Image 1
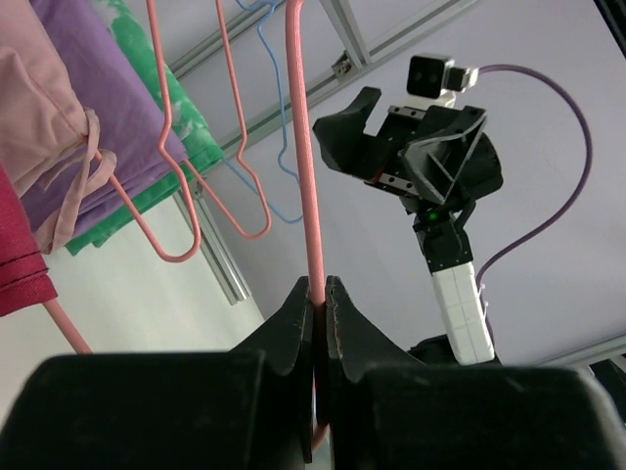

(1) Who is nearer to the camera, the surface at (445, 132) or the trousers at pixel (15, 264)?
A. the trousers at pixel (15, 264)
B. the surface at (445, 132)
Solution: A
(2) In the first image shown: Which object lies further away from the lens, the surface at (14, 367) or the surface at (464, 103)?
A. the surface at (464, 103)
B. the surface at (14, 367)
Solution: A
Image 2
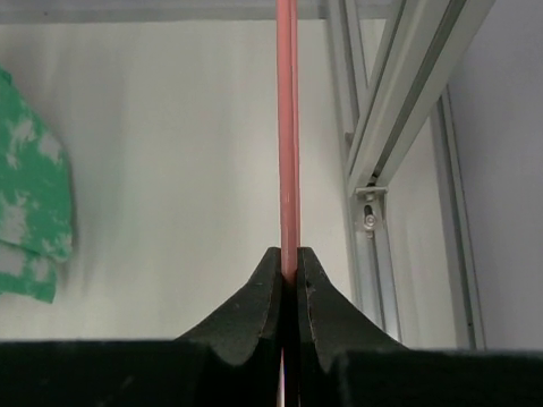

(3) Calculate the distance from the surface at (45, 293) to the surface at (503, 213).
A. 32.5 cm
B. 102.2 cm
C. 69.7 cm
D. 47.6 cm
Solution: D
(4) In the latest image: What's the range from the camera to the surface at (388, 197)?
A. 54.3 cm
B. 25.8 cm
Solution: A
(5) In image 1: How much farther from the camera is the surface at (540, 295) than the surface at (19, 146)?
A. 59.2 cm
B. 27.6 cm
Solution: A
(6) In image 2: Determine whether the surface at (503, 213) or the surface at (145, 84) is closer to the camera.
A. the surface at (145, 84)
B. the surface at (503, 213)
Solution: B
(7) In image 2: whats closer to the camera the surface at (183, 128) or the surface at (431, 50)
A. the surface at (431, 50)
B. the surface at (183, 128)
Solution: A
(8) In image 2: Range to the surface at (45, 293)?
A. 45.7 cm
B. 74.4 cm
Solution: A
